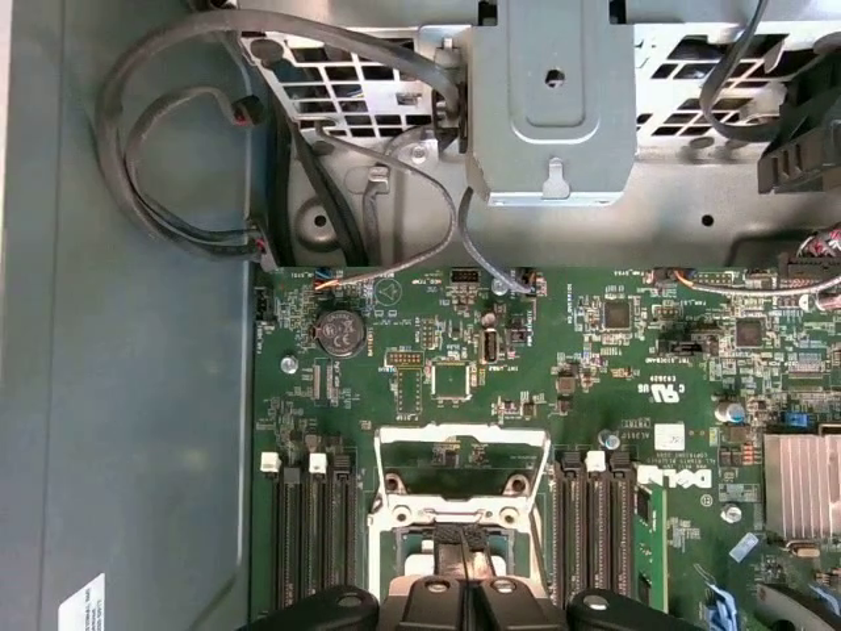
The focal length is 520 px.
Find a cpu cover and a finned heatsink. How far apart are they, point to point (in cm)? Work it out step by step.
Cpu cover: at (460, 437), depth ≈ 22.9 cm
Finned heatsink: at (802, 487), depth ≈ 21.3 cm
Offset across the image ≈ 14.2 cm
Depth offset = 22.9 - 21.3 = 1.6 cm
Distance = √(offset across the image² + depth offset²) = √(14.2² + 1.6²) = 14.3 cm
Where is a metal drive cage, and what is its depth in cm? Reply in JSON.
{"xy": [552, 107], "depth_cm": 15.3}
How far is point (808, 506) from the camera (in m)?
0.212
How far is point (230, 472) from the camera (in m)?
0.216
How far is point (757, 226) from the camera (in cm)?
24.3
